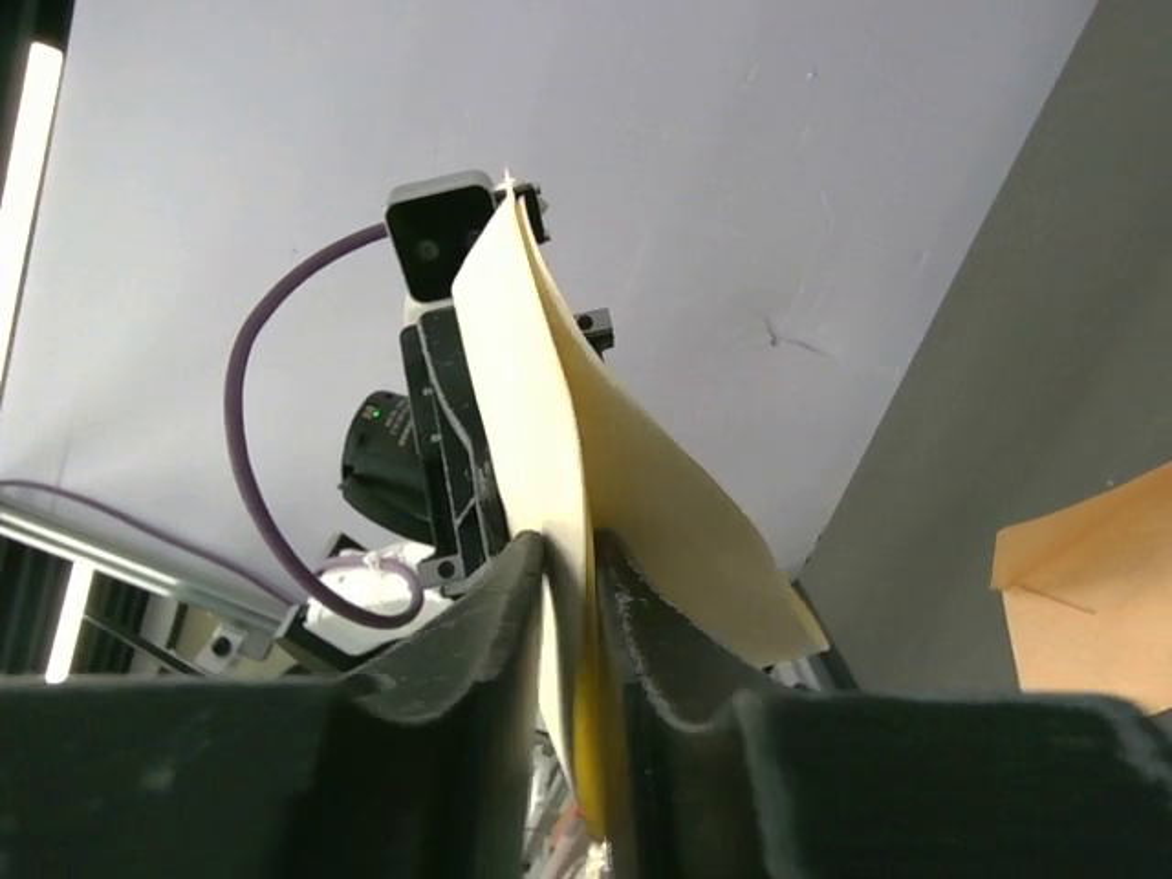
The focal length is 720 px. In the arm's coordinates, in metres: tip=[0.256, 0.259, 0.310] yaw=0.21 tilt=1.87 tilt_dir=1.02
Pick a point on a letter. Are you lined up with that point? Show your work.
Letter: pixel (552, 403)
Where the gripper would land if lowered straight down: (704, 604)
Offset right in the picture ≈ 0.025 m (as if seen from straight overhead; perspective puts the point's pixel left of the landing spot)
Offset up in the picture ≈ -0.008 m (as if seen from straight overhead; perspective puts the point's pixel above the landing spot)
Picture right, in the arm's axes = (cos(yaw), sin(yaw)) = (cos(0.21), sin(0.21)) = (0.978, 0.208)
Picture up, in the arm's axes = (-sin(yaw), cos(yaw)) = (-0.208, 0.978)
Move = offset right * picture right + offset up * picture up = 0.025 * (0.978, 0.208) + (-0.008) * (-0.208, 0.978) = (0.026, -0.003) m
New position = tip + move = (0.256, 0.259) + (0.026, -0.003) = (0.282, 0.256) m
Distance to move = sqrt(0.026^2 + (-0.003)^2) = 0.026 m
Lined up (within 0.02 m)? 0.026 >= 0.02, so no
